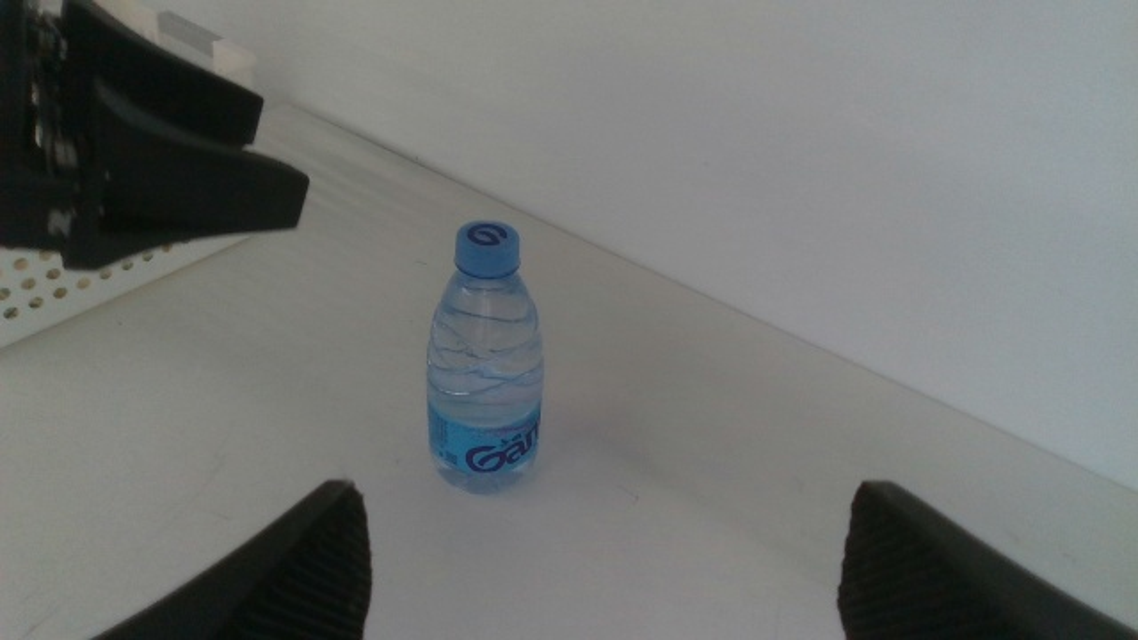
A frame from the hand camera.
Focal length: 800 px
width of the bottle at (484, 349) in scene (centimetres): 6.0
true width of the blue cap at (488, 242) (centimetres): 3.0
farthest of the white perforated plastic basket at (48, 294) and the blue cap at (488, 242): white perforated plastic basket
